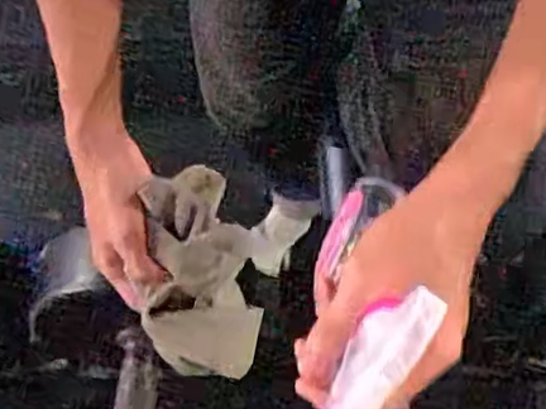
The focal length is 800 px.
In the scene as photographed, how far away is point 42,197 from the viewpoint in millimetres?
828

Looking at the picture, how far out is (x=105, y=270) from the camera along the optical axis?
0.595 m

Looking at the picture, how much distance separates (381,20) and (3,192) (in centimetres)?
40.7

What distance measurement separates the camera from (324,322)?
0.387m

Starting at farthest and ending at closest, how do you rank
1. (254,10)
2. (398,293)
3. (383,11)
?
1. (254,10)
2. (383,11)
3. (398,293)

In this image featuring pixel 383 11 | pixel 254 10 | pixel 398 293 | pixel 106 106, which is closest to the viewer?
pixel 398 293

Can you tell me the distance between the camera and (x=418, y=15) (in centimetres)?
69.5

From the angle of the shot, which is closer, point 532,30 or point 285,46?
point 532,30

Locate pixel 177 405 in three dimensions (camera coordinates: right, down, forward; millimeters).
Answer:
(-78, 165, 674)

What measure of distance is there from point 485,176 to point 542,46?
0.079m

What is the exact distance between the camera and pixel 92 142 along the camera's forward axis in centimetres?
56.4

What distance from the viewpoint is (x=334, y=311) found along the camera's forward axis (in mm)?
387

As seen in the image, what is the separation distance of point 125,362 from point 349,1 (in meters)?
0.373

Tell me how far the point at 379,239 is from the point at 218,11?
1.525 feet

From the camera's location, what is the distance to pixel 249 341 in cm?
61.2

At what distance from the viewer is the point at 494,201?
0.399 m

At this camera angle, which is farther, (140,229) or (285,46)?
(285,46)

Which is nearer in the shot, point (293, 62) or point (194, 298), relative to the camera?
point (194, 298)

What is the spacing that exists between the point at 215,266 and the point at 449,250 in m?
0.244

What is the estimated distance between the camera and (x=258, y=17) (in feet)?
2.558

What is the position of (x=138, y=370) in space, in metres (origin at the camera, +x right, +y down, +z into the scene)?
(-0.112, 0.138, 0.683)

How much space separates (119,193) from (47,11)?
133mm

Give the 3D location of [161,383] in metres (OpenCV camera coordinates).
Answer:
(-0.093, 0.149, 0.685)
